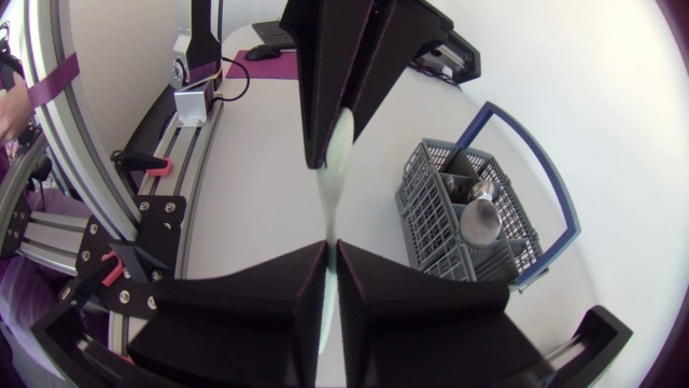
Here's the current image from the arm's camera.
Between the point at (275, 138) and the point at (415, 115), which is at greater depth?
the point at (415, 115)
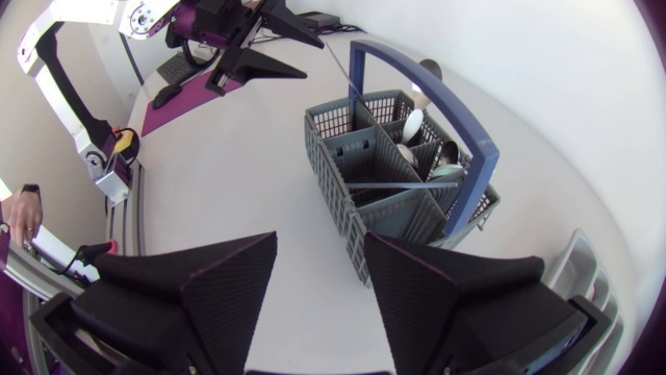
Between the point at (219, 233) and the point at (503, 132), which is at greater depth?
the point at (503, 132)
